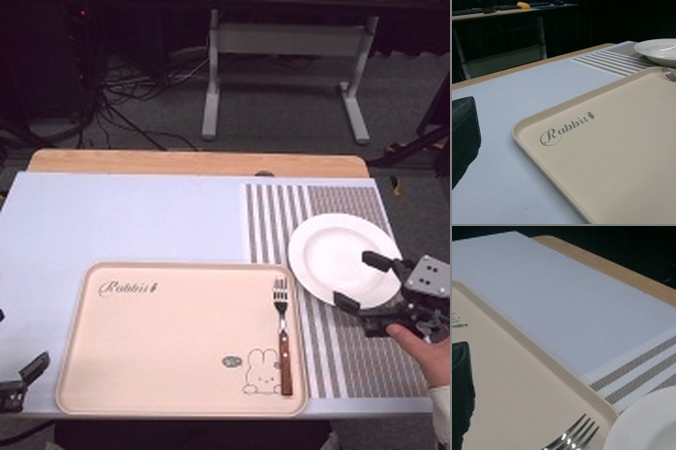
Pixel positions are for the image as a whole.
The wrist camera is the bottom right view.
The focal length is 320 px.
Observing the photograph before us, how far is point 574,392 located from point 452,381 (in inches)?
9.60

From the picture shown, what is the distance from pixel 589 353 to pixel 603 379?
0.153 ft

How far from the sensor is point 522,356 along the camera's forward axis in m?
0.36

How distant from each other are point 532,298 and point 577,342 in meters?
0.13

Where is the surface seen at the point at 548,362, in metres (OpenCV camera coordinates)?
(-0.017, 0.027, 0.343)

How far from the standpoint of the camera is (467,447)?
0.845 feet

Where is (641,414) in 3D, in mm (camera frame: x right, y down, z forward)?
(63, 62, 254)

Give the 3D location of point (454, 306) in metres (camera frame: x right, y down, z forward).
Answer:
(-0.155, -0.045, 0.448)

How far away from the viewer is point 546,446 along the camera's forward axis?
25.9 centimetres

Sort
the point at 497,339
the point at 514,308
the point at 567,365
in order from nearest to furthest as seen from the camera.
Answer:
the point at 567,365
the point at 497,339
the point at 514,308

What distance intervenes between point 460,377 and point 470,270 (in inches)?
20.37

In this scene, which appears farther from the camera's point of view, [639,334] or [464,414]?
[639,334]

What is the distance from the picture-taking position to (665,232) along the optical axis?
1.63 metres

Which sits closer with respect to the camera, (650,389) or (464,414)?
(464,414)

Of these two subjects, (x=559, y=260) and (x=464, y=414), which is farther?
(x=559, y=260)

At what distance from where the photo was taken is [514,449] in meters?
0.26

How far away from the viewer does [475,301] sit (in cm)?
45.2

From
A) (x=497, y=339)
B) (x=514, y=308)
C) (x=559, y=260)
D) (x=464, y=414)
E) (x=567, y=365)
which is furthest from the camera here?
(x=559, y=260)

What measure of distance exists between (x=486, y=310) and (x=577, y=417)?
0.712ft

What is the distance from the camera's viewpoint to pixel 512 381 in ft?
1.06

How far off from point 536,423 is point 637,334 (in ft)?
0.65

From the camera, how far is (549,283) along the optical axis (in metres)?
0.54

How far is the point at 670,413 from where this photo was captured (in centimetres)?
26.0
